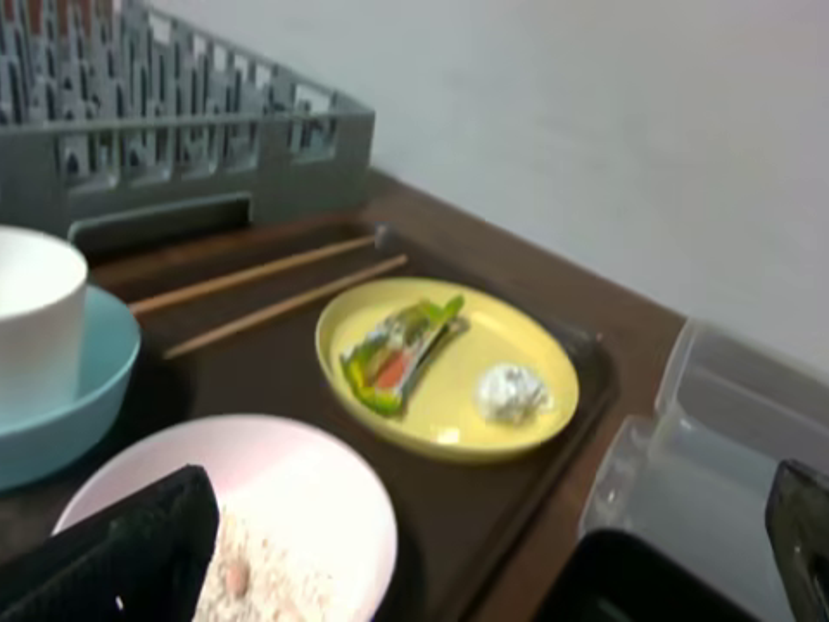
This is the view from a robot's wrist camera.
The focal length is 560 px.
(1) If depth is the z coordinate along the optical axis, pointing away from the lens, is the depth of the cup at (x=7, y=268) lower than that of the thin wooden chopstick at (x=391, y=265)?
Solution: yes
(2) Moving the center of a region of interest from the cup at (x=7, y=268) over to the thin wooden chopstick at (x=391, y=265), is the horizontal move to the right or left?
Solution: right
(3) Going to the cup at (x=7, y=268) after the thin wooden chopstick at (x=391, y=265), would the gripper head left or right?
Solution: left
